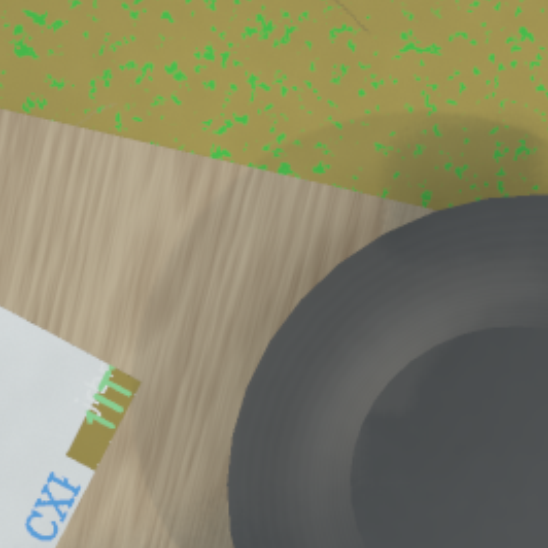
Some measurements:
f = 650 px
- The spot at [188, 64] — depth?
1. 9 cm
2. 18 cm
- 2.
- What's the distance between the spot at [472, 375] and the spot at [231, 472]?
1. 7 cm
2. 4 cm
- 1.
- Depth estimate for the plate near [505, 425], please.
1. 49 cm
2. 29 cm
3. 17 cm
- 3.
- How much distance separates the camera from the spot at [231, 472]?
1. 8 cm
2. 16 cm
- 2.
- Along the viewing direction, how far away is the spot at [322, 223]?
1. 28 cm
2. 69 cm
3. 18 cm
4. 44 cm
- 3.
